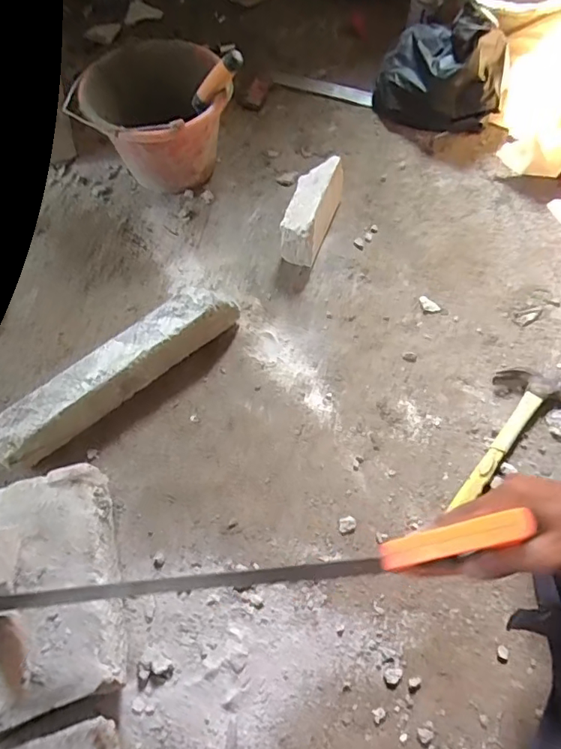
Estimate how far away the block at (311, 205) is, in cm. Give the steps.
Edge pixels: (334, 155), (290, 264)
Actual size ≈ 20.0 cm
Size in the image = √((334 − 290)² + (264 − 155)²) = 118 px
Focal length ≈ 500 px
Distance from the camera = focal length × actual size ÷ size in the image = 500 × 20.0 ÷ 118 = 84.7 cm
